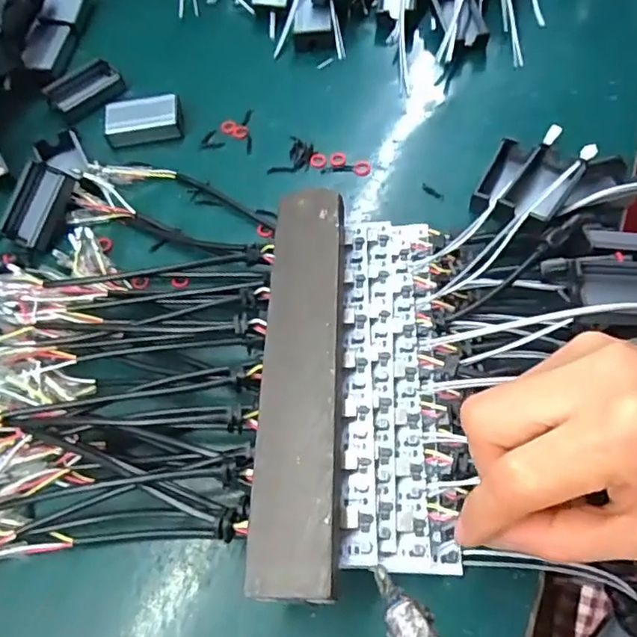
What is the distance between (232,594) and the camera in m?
0.268

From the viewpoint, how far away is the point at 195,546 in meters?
0.277

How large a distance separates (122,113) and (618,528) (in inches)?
14.72

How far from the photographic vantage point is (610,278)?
0.297 meters

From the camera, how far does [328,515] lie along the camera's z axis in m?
0.235

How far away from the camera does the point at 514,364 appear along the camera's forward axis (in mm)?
299

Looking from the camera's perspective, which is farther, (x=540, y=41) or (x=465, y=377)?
(x=540, y=41)

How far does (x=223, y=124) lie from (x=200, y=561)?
0.283m

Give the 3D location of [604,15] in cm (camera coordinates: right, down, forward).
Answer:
(20.9, -22.2, 43.7)

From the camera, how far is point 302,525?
0.235m

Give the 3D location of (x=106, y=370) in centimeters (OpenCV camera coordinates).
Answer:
(-11.2, 2.7, 31.6)

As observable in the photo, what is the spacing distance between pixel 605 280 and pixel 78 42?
40.3cm

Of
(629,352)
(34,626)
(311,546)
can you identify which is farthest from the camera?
(34,626)

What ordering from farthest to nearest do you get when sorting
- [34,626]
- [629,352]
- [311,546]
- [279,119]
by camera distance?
1. [279,119]
2. [34,626]
3. [311,546]
4. [629,352]

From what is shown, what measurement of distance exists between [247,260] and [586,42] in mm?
298

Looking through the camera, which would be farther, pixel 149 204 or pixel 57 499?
pixel 149 204

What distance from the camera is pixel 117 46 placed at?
446mm

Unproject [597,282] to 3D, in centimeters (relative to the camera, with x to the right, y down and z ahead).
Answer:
(13.9, -1.8, 29.9)

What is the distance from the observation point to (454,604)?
26.2cm

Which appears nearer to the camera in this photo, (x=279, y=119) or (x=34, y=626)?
(x=34, y=626)

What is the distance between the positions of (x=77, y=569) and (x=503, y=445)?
0.201m

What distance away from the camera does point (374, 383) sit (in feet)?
0.936

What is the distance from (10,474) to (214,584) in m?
0.113
